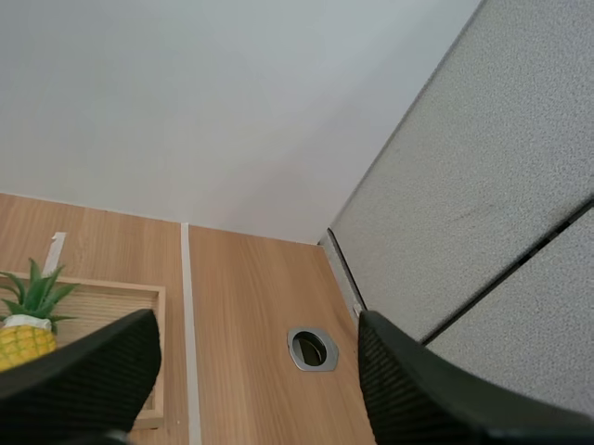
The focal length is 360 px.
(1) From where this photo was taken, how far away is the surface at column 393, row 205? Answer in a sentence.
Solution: The surface at column 393, row 205 is at a depth of 57 cm.
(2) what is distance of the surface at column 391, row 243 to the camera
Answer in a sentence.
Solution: The surface at column 391, row 243 lies at roughly 56 cm from the camera.
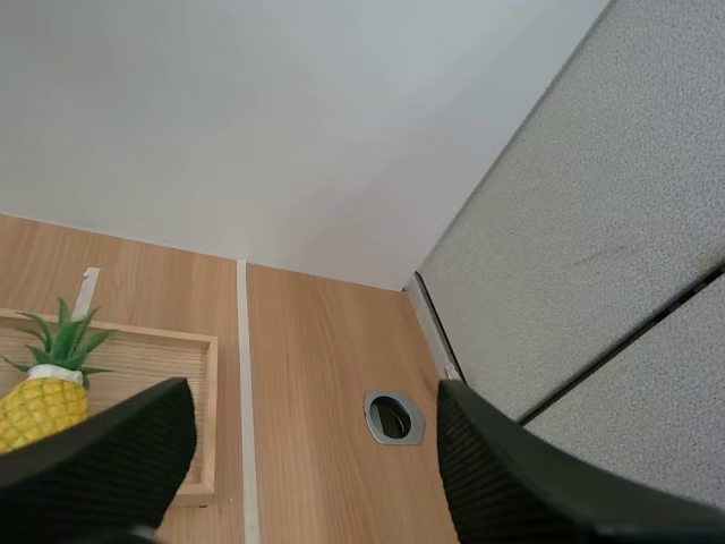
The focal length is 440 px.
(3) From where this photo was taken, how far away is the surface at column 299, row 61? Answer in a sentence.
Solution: The surface at column 299, row 61 is at a depth of 43 cm.
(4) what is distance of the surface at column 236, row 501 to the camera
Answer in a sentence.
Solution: The surface at column 236, row 501 lies at roughly 38 cm from the camera.
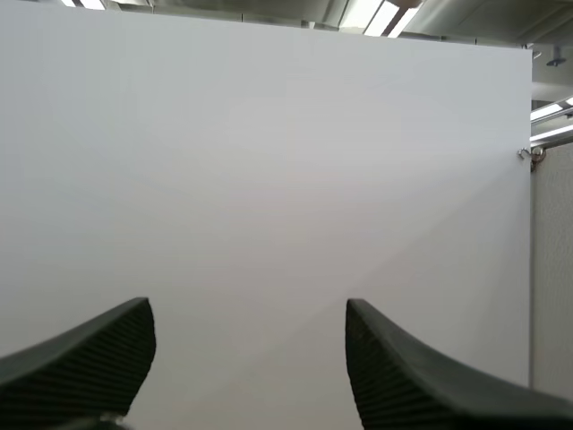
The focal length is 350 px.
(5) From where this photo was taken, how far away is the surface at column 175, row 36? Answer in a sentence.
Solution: The surface at column 175, row 36 is at a depth of 44 cm.
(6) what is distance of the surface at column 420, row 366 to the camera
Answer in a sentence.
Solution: The surface at column 420, row 366 lies at roughly 7 cm from the camera.
